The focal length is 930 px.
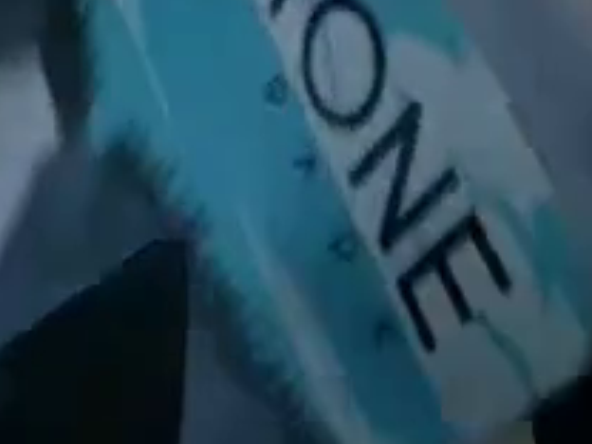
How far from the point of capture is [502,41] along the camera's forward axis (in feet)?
0.34

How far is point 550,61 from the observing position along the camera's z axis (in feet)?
0.33

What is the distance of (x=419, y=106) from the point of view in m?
0.11

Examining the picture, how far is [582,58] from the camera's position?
0.10 metres

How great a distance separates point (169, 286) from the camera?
0.09 meters

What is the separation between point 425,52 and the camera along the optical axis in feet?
0.35

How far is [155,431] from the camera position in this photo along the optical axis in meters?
0.09

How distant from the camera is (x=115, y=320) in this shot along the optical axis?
8.1cm
